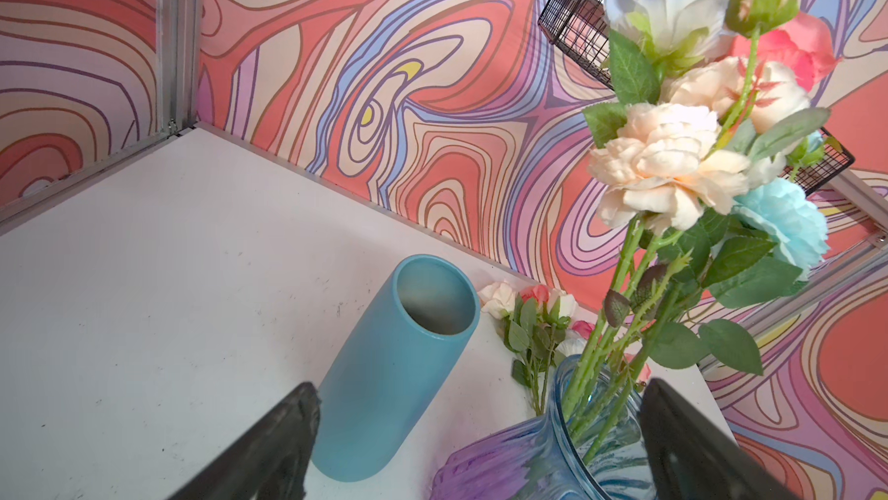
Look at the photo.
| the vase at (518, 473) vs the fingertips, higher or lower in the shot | lower |
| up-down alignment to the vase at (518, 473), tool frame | down: 7.6 in |
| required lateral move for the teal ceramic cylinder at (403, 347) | left |
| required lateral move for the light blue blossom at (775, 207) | right |
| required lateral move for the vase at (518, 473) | right |
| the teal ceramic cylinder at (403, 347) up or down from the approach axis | down |
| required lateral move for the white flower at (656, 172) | right |
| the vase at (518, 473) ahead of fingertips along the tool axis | 3.2 in |
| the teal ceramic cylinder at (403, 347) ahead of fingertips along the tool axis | 3.8 in |
